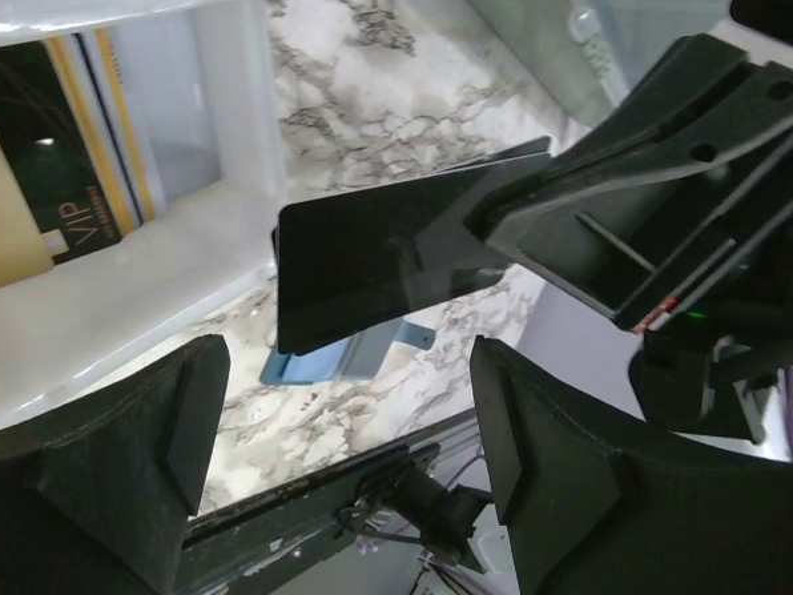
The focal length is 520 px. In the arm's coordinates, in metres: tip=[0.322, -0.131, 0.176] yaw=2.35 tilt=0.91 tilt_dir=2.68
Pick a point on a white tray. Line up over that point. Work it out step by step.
White tray: pixel (28, 342)
Going straight down, the gripper lands at: (328, 337)
Error right in the picture ~ -0.051 m
Error up in the picture ~ -0.026 m
Picture right, in the arm's axes = (cos(yaw), sin(yaw)) = (cos(2.35), sin(2.35)) = (-0.703, 0.711)
Picture up, in the arm's axes = (-sin(yaw), cos(yaw)) = (-0.711, -0.703)
Move = error right * picture right + error up * picture up = -0.051 * (-0.703, 0.711) + (-0.026) * (-0.711, -0.703) = (0.054, -0.018) m
Goal = tip + move = (0.322, -0.131) + (0.054, -0.018) = (0.376, -0.149) m
Length of the move = sqrt(0.054**2 + (-0.018)**2) = 0.057 m
Already lined up (within 0.02 m)? 0.057 >= 0.02, so no
